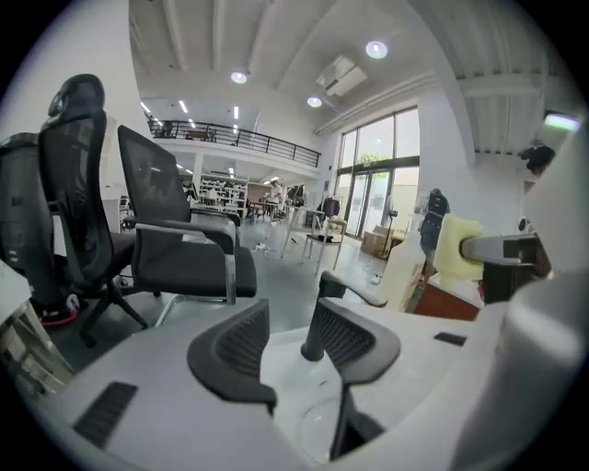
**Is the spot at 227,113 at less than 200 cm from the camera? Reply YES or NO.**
NO

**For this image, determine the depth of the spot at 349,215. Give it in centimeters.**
around 497.6 cm

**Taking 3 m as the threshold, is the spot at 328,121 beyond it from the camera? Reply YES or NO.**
YES

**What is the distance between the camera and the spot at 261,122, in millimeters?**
around 4711 mm

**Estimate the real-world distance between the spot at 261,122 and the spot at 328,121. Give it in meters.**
around 2.743 m

